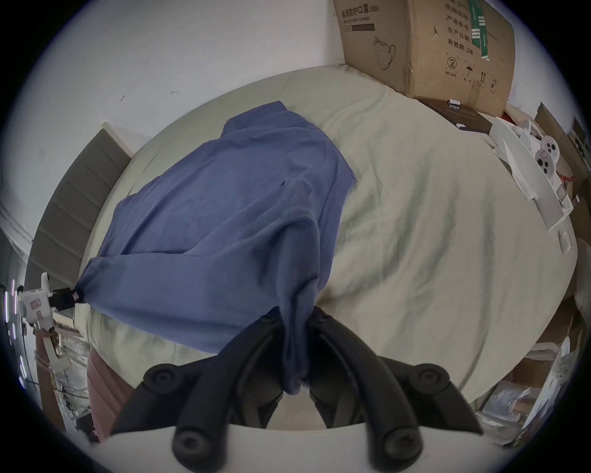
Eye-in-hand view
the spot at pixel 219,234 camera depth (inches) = 8.3
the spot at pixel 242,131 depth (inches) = 11.9
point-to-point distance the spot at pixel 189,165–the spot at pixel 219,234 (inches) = 9.3
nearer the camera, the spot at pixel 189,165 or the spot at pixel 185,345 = spot at pixel 185,345
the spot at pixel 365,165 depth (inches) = 8.4
